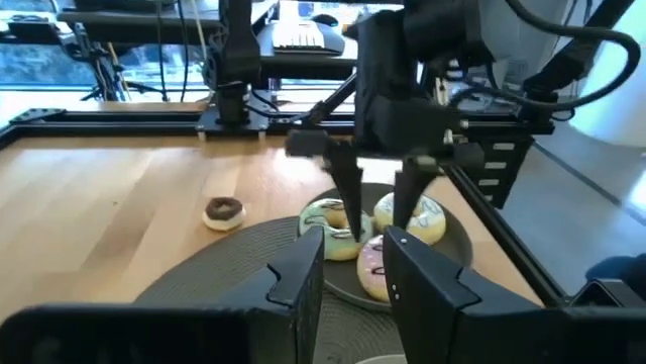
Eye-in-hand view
<question>Which way is the cream donut at x=431, y=222 from the fingertips, left or right, and how far?</question>
<answer>Right by 11.1 centimeters</answer>
<question>How deep is the cream donut at x=431, y=222 relative to the fingertips, in the gripper's pointing direction?</question>
<answer>Around 24.3 centimeters</answer>
